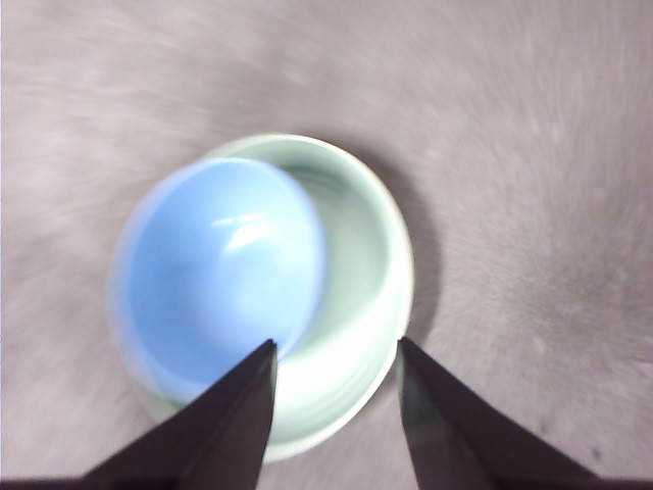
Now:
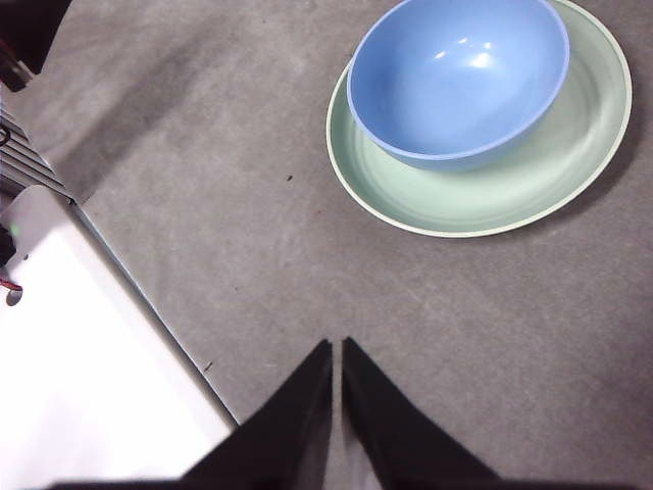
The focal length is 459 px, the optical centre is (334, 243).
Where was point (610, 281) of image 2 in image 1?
hidden
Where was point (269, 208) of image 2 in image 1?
[109, 441]
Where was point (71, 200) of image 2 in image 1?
out of view
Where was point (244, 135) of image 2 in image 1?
[66, 355]
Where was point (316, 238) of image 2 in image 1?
hidden
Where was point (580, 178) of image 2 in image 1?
[391, 339]
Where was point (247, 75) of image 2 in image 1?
[56, 281]
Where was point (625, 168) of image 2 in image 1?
[436, 306]
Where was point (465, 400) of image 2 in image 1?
out of view
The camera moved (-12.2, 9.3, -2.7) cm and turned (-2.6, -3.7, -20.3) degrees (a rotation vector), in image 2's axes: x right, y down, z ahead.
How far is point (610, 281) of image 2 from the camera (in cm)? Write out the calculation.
Same point in image 1: hidden, so can't triangulate
Depth by eye: about 27.1 cm
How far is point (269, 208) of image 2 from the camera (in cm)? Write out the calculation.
Same point in image 1: (109, 441)
Lens distortion: small
Corrected for the turn = (109, 441) rotated by (2.6, 3.7, 20.3) degrees = (99, 331)
Parallax in x = 99 - 269 = -170 px
Pixels from centre = 99 - 334 = -235 px
Depth = (focal length * move right - pixels from centre * move ahead) / parallax = (459 * (-12.2) - (-235) * (-2.7)) / (-170) = (-5599.8 - 634.5) / (-170) = -6234.3 / (-170) = 36.7 cm
